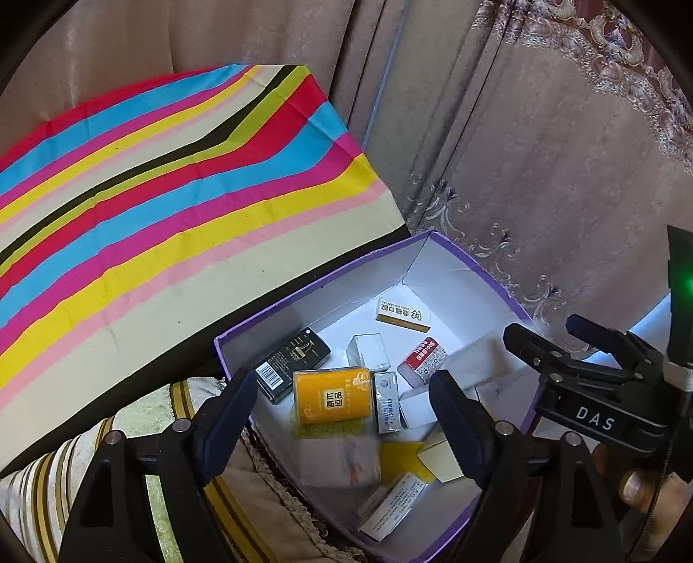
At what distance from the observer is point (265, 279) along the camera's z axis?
23.9 cm

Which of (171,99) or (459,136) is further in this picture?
(459,136)

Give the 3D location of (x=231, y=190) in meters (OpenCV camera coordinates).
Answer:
(-0.145, -0.143, 0.310)

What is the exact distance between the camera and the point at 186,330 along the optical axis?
0.192 meters

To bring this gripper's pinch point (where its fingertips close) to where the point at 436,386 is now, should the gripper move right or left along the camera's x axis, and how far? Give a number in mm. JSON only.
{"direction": "right", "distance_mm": 40}

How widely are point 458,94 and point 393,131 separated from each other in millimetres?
275

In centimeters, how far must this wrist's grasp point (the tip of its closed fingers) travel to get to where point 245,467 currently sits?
8.7

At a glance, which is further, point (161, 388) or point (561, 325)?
point (561, 325)

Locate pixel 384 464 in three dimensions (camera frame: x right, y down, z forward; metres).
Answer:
(0.044, 0.169, 0.235)

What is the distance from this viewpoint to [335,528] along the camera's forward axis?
0.126 m

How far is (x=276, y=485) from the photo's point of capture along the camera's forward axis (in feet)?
0.430

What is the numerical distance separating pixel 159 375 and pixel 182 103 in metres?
0.574

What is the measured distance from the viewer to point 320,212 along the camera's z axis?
314 mm

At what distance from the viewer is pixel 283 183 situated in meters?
0.340

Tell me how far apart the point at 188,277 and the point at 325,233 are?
0.153 metres

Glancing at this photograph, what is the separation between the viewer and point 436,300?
0.386 meters

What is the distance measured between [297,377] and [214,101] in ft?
1.870

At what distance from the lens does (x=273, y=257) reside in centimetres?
25.6

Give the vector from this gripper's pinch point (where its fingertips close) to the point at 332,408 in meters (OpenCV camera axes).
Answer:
(-0.008, 0.069, 0.110)

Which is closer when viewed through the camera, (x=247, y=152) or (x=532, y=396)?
(x=532, y=396)

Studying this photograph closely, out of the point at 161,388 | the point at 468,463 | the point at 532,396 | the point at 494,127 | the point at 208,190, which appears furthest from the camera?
the point at 494,127

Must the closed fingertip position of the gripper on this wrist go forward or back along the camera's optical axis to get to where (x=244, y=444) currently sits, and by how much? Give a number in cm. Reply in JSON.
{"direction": "forward", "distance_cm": 1.9}

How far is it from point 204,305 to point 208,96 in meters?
0.525

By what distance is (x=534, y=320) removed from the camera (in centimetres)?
78.0

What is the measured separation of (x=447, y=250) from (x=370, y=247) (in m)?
0.115

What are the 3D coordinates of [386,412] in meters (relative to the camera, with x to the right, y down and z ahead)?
(0.048, 0.119, 0.262)

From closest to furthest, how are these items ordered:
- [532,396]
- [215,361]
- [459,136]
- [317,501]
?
1. [317,501]
2. [215,361]
3. [532,396]
4. [459,136]
